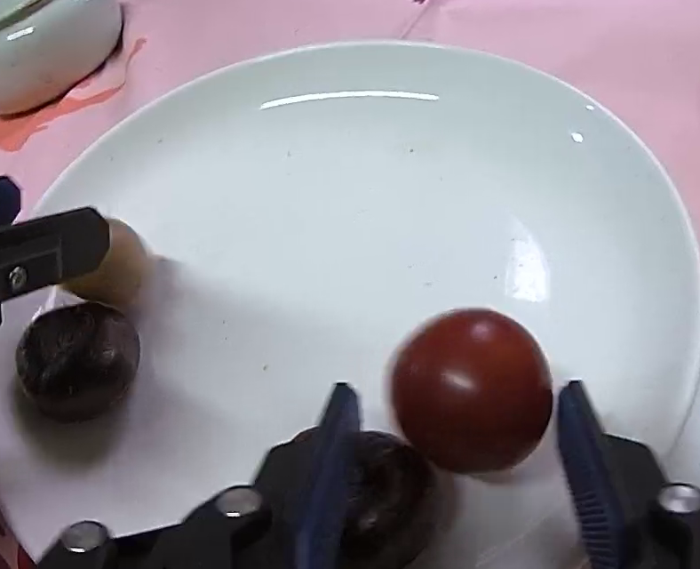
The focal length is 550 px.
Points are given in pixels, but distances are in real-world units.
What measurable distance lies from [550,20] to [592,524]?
0.289 meters

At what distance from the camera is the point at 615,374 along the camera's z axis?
0.141 meters

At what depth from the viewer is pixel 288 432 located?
0.162 metres

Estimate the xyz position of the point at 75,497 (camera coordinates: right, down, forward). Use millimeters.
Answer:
(-89, 66, 148)

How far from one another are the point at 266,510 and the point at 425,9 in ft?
1.002

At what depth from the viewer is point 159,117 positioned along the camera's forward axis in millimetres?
245

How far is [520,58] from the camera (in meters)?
0.259

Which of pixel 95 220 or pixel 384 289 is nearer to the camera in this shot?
pixel 95 220

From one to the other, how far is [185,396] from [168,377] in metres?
0.011

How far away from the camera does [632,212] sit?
6.58 inches

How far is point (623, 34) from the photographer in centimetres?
25.9

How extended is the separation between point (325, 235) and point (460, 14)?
17.7cm

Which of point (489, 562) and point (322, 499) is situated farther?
point (489, 562)

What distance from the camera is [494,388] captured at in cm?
9.8

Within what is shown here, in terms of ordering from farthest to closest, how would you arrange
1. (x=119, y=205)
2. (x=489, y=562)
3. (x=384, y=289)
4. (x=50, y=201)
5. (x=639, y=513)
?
(x=119, y=205) → (x=50, y=201) → (x=384, y=289) → (x=489, y=562) → (x=639, y=513)

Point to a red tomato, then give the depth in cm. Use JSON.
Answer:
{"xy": [471, 390], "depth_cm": 9.9}

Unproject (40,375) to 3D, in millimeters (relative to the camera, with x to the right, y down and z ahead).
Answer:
(-102, 30, 156)

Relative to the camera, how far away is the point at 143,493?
15.4cm
